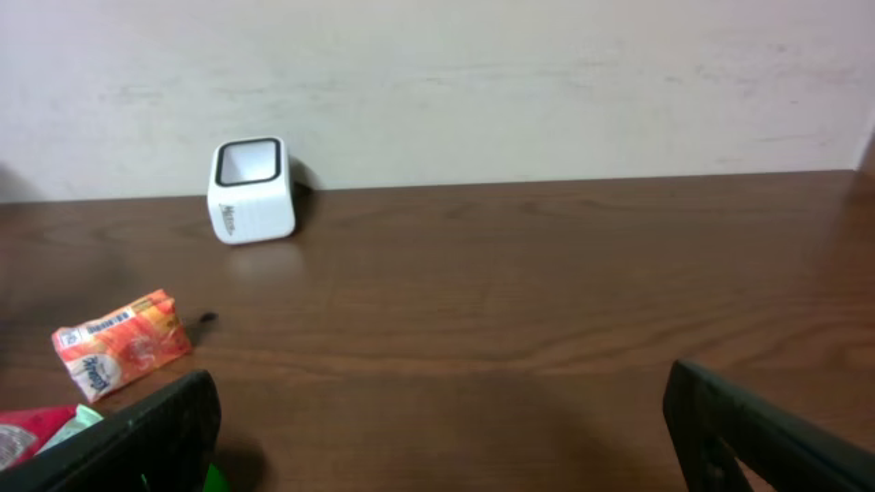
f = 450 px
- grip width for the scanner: 9.0 cm
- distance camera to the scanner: 47.3 cm
